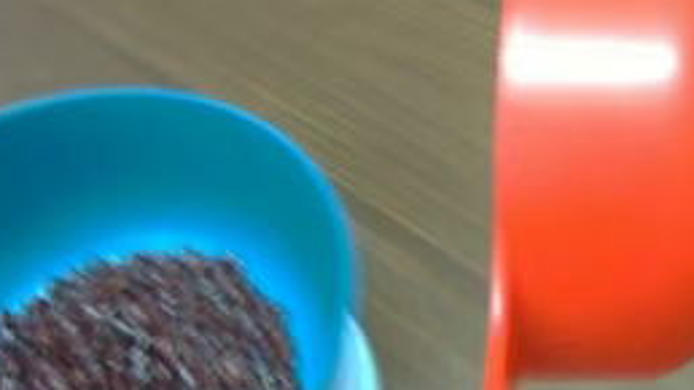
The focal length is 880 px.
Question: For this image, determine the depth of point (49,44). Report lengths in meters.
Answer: 0.509 meters

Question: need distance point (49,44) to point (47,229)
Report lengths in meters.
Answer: 0.191 meters

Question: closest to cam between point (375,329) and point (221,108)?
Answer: point (221,108)

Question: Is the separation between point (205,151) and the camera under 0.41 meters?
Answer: yes

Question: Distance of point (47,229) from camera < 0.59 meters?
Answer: yes

